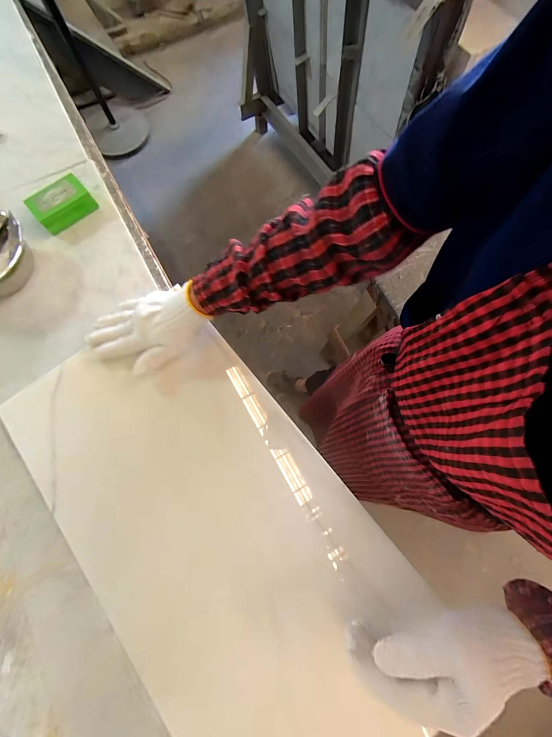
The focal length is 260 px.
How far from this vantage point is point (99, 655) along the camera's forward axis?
29.2cm

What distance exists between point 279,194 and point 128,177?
883 mm

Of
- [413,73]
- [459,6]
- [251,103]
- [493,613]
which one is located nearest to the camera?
[493,613]

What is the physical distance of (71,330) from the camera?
1.320 feet

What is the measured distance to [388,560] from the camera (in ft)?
1.006

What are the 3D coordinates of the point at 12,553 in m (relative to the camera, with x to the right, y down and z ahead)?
(-0.328, 0.229, 0.326)

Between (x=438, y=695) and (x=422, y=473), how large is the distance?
0.185m

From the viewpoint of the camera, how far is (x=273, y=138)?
157.3 cm

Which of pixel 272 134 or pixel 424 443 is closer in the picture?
pixel 424 443

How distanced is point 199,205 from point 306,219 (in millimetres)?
1461

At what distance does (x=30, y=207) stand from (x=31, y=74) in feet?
1.275

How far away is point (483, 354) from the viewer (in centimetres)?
18.8

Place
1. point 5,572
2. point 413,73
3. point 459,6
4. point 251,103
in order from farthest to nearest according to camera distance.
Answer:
1. point 251,103
2. point 413,73
3. point 459,6
4. point 5,572

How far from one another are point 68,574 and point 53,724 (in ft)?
0.445

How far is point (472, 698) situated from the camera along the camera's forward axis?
20.5 cm

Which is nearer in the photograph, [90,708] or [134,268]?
[90,708]

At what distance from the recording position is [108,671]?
28.6 cm

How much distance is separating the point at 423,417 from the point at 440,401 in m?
0.032

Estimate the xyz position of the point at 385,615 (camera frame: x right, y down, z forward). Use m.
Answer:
(0.124, 0.280, 0.298)

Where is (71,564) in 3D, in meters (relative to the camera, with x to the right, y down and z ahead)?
(-0.250, 0.239, 0.320)

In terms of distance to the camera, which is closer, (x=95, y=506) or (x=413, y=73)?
(x=95, y=506)

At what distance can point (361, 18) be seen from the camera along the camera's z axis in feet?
2.605

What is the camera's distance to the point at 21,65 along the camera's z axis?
0.561 meters
